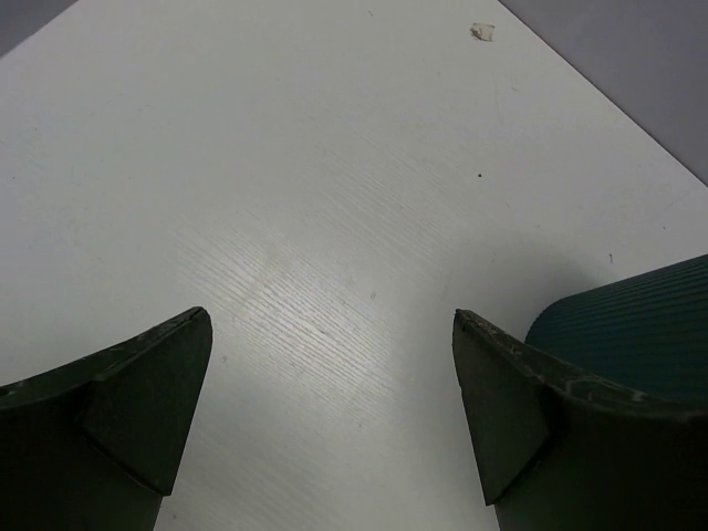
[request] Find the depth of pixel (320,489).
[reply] 30.6 centimetres.
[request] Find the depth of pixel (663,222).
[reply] 46.3 centimetres.
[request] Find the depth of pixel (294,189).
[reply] 34.9 centimetres.
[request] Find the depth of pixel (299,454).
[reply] 30.7 centimetres.
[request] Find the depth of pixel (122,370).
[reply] 9.1 centimetres.
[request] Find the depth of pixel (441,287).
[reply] 36.9 centimetres.
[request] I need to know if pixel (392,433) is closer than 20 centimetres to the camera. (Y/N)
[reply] N.
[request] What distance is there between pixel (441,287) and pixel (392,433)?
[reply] 12.5 centimetres.
